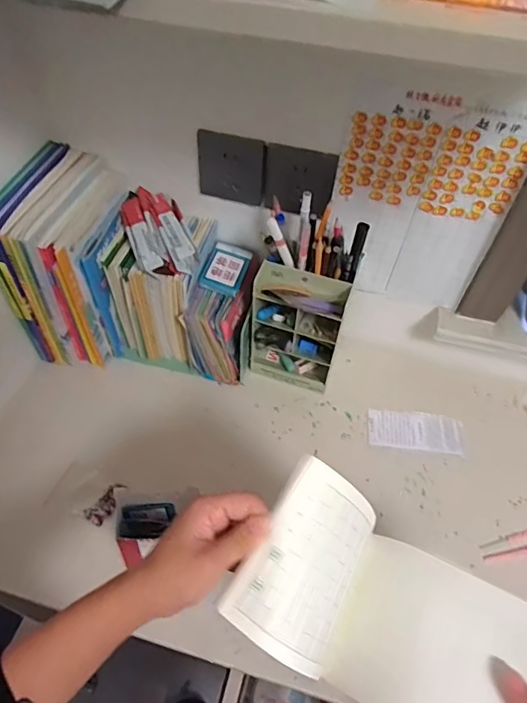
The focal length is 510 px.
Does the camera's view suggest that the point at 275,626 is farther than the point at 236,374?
No

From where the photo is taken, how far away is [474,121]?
525mm

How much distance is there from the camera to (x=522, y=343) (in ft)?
2.326

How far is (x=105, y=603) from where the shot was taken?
13.47 inches

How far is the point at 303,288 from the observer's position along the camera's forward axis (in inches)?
25.67

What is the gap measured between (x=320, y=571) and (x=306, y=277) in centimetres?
37.7

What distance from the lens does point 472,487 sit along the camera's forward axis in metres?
0.696

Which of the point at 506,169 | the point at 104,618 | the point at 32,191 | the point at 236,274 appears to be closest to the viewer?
the point at 104,618

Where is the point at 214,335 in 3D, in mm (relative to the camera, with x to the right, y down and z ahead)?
(-69, -23, 711)

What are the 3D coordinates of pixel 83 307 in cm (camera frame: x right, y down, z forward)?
(-24.4, -5.9, 67.9)

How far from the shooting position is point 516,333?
2.340 ft

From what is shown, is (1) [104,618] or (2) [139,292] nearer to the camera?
(1) [104,618]

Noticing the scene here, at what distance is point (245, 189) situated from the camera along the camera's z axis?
0.661 m

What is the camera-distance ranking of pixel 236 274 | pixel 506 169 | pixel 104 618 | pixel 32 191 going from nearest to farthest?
pixel 104 618
pixel 506 169
pixel 32 191
pixel 236 274

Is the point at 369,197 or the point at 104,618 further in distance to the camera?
the point at 369,197

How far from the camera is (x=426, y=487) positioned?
0.694 metres

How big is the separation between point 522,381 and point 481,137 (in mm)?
402

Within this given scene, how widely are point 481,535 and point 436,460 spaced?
10.8cm

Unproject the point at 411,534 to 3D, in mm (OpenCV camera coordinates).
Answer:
(189, 234, 655)

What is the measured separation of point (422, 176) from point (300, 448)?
1.279 feet

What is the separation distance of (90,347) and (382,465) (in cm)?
46.1

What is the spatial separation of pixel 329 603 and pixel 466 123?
0.479 meters

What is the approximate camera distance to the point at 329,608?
381mm
